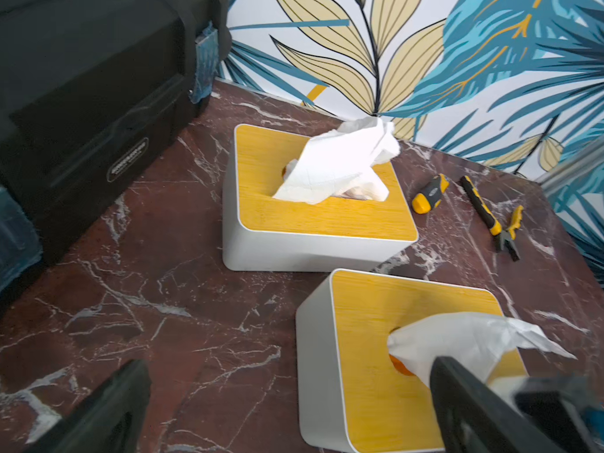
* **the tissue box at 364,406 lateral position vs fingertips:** 5.7cm to the right.
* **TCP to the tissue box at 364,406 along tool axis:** 7.2cm.
